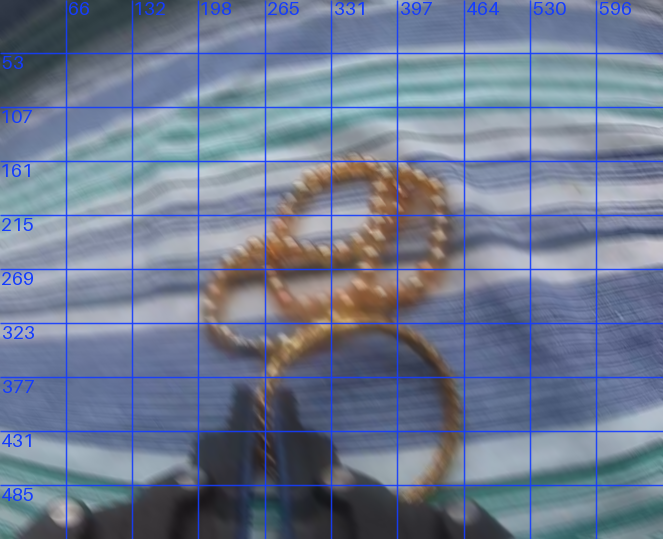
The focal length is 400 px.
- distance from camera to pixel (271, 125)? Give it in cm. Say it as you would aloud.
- Nineteen centimetres.
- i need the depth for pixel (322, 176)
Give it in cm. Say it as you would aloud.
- Seventeen centimetres.
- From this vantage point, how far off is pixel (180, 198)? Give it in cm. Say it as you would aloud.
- Eighteen centimetres.
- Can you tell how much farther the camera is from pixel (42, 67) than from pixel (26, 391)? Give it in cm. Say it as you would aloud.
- Fifteen centimetres.
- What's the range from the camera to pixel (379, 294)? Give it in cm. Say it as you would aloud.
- Fourteen centimetres.
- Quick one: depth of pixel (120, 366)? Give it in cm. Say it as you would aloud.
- Fifteen centimetres.
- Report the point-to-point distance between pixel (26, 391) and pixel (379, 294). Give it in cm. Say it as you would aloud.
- Eighteen centimetres.
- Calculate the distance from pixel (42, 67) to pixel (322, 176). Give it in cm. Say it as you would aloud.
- Thirty-six centimetres.
